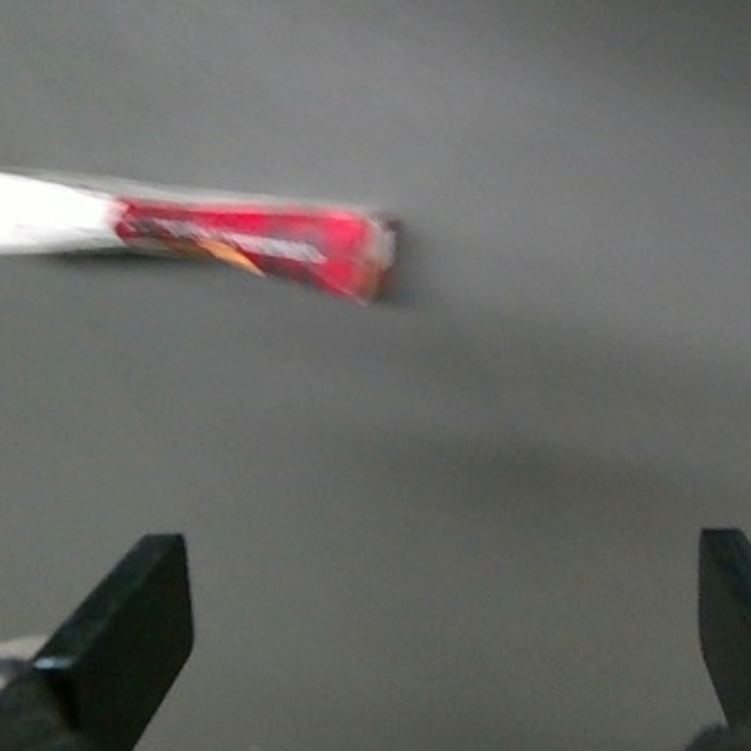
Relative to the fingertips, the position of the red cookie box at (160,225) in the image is higher.
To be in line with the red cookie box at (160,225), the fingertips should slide 15.1 centimetres to the left.
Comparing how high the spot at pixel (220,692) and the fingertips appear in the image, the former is lower.
